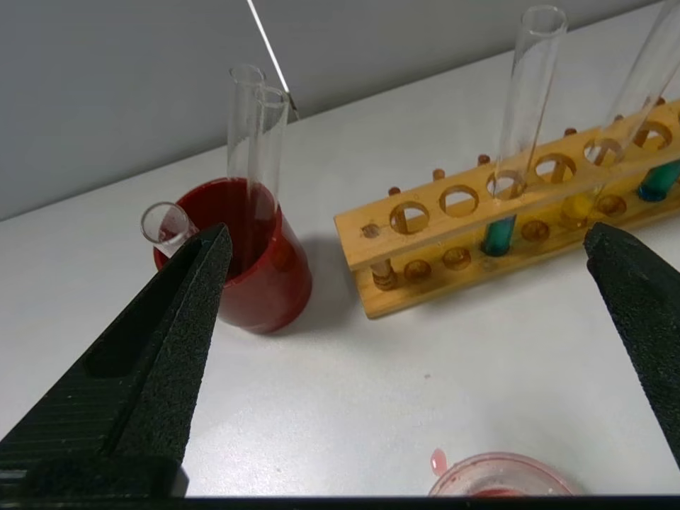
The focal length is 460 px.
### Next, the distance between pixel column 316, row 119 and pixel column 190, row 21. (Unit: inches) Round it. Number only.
5

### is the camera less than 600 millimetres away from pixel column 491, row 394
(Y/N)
Y

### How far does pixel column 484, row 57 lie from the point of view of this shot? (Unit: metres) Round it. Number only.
0.43

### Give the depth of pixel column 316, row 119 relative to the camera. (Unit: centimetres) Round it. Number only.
44

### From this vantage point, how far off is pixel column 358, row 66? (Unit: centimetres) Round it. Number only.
42

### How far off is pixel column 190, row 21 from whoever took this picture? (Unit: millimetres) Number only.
354

